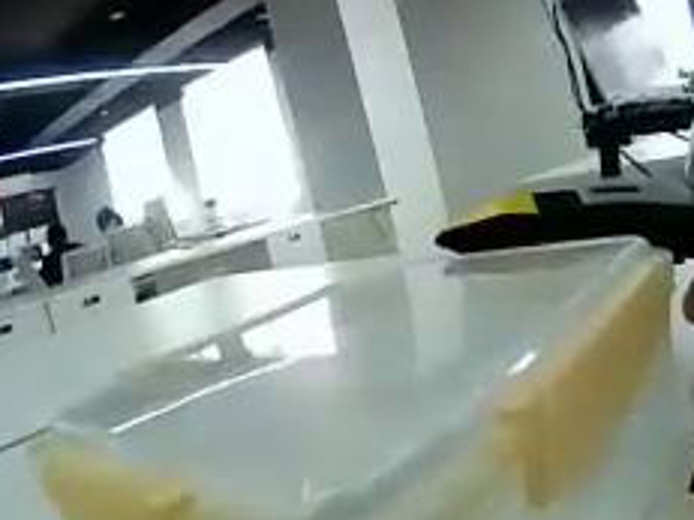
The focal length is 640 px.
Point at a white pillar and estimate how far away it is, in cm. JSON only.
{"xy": [340, 61], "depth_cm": 430.4}
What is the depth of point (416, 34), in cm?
498.6
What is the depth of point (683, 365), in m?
0.287
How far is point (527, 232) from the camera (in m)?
0.273
